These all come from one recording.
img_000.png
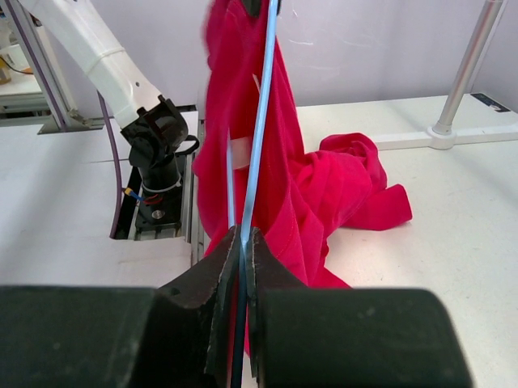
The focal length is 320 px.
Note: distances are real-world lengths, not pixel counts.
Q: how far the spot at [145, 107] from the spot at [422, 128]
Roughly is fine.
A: Just about 575 millimeters.
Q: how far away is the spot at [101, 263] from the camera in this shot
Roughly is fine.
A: Close to 435 millimeters.
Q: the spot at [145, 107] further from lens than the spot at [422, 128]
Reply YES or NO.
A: NO.
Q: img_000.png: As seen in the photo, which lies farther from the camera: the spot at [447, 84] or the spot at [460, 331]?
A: The spot at [447, 84] is farther.
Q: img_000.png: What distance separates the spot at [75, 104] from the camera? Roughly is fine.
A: I'd say 740 millimeters.
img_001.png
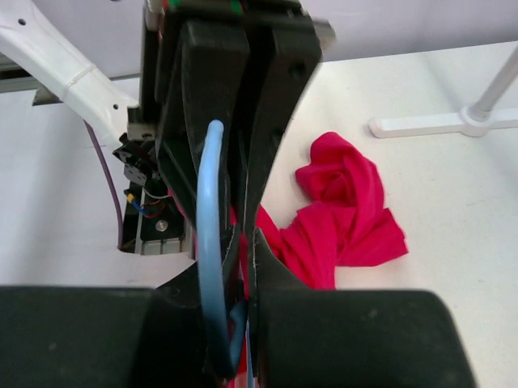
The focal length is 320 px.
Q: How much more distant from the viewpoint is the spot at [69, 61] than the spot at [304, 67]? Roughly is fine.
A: 235 millimeters, approximately.
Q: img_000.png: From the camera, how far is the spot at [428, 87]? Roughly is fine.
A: It's roughly 838 millimeters from the lens.
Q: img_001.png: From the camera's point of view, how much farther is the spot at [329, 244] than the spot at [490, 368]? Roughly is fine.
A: Just about 380 millimeters.
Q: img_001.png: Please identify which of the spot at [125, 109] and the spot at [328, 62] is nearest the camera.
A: The spot at [125, 109], by the look of it.
